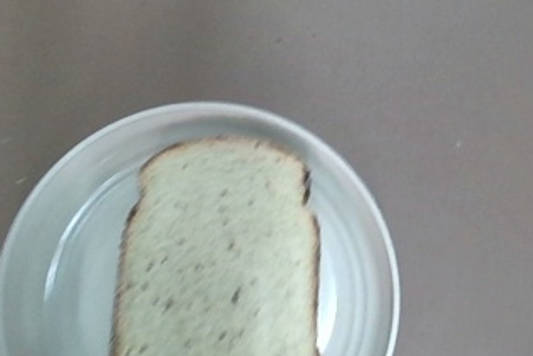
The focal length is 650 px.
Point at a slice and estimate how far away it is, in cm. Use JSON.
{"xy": [222, 235], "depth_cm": 33.0}
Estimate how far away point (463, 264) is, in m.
0.350
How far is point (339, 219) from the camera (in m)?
0.338
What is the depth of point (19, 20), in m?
0.369
